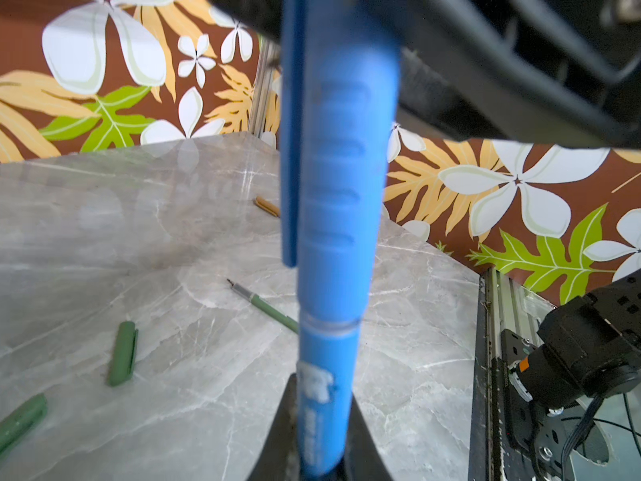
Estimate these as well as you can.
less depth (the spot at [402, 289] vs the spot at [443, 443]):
spot at [443, 443]
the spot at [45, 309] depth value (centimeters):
26.3
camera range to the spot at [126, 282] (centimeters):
31.2
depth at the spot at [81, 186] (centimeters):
40.1
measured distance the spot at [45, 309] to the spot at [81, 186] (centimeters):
21.7
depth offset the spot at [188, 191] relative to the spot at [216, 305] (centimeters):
14.6
